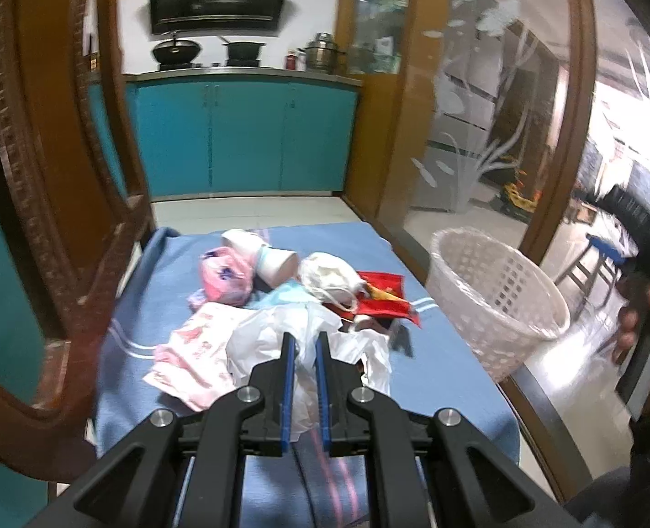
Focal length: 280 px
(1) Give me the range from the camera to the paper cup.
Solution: 33 cm
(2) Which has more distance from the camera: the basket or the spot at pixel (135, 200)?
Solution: the basket
